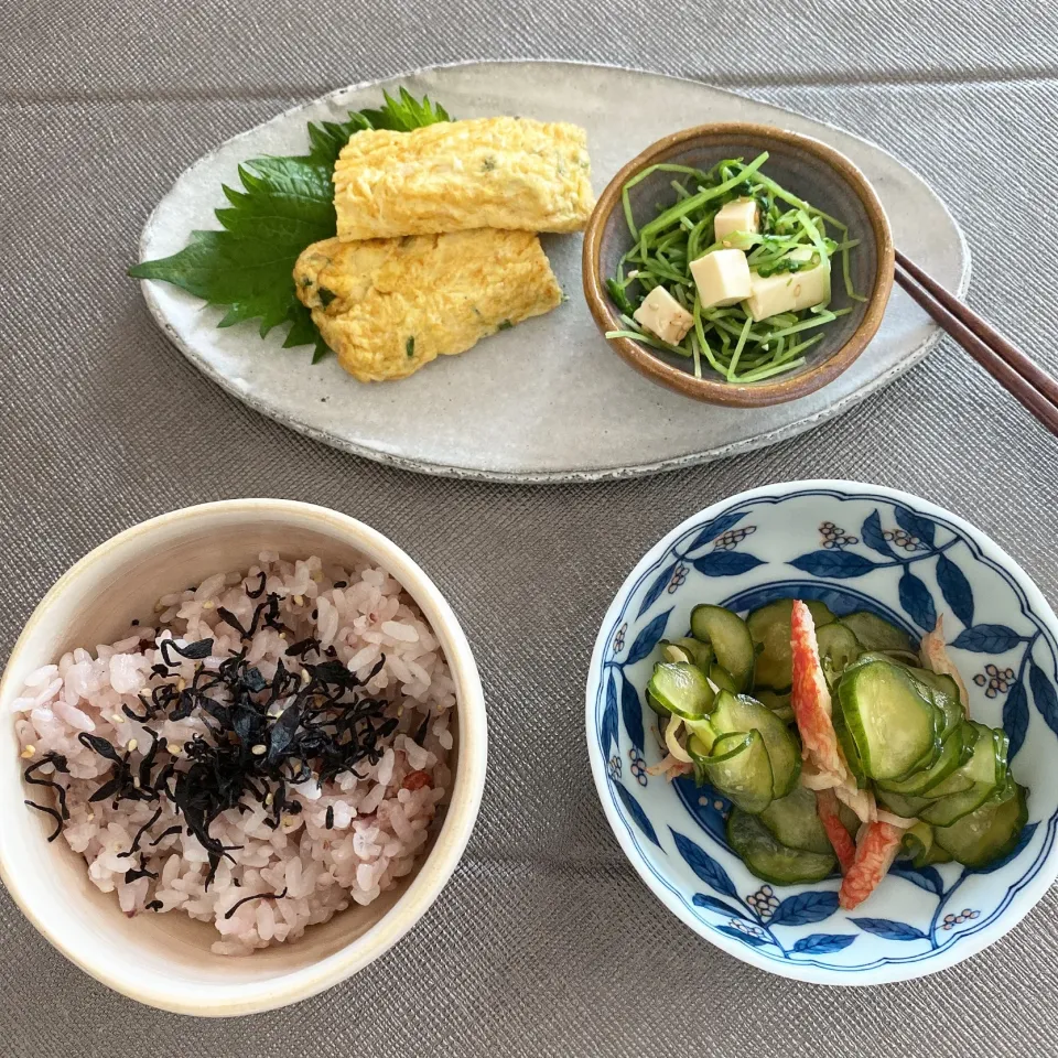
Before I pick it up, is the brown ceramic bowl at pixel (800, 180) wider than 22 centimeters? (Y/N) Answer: N
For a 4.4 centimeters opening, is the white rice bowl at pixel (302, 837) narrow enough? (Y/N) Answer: N
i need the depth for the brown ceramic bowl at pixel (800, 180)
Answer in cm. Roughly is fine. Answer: about 42 centimeters
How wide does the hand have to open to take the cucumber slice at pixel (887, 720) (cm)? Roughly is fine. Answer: about 3 centimeters
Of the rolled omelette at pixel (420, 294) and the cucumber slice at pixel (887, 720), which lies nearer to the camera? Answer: the cucumber slice
